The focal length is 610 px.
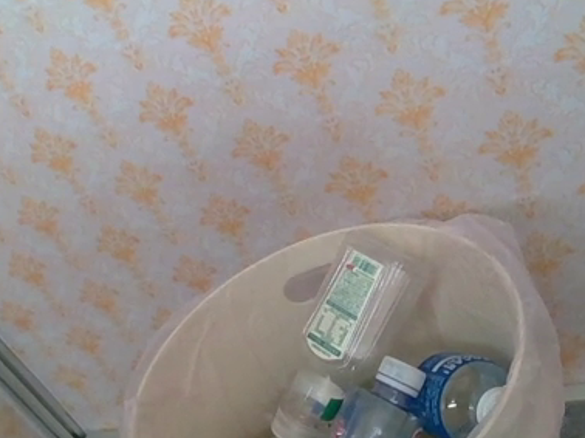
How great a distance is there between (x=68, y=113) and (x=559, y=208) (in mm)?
467

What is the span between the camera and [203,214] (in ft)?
2.067

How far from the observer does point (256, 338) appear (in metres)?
0.506

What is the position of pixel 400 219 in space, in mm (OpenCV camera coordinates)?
(103, 1, 583)

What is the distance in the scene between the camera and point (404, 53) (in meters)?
0.496

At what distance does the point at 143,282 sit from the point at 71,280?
0.318 feet

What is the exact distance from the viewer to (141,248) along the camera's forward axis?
675 millimetres

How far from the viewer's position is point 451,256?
0.427 m

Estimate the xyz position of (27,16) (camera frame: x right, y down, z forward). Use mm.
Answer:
(-235, -179, 545)

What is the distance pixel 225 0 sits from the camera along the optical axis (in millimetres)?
501

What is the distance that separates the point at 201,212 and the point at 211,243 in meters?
0.039

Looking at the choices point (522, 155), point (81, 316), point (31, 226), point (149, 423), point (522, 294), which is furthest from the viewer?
point (81, 316)

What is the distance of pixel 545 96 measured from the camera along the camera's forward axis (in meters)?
0.492

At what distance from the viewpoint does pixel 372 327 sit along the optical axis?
1.358 ft

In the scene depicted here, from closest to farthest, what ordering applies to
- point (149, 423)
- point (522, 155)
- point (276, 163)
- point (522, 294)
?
point (522, 294)
point (149, 423)
point (522, 155)
point (276, 163)

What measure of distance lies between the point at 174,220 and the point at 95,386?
350 mm

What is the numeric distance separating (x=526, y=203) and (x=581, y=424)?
0.767ft

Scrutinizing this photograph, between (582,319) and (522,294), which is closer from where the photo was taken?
(522,294)

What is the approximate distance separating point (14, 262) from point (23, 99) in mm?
232

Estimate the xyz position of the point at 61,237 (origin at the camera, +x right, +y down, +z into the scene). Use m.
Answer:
(-0.267, 0.022, 0.692)

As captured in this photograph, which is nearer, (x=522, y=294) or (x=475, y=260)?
(x=522, y=294)

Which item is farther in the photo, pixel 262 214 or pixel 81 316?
pixel 81 316

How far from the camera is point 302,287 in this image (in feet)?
1.667
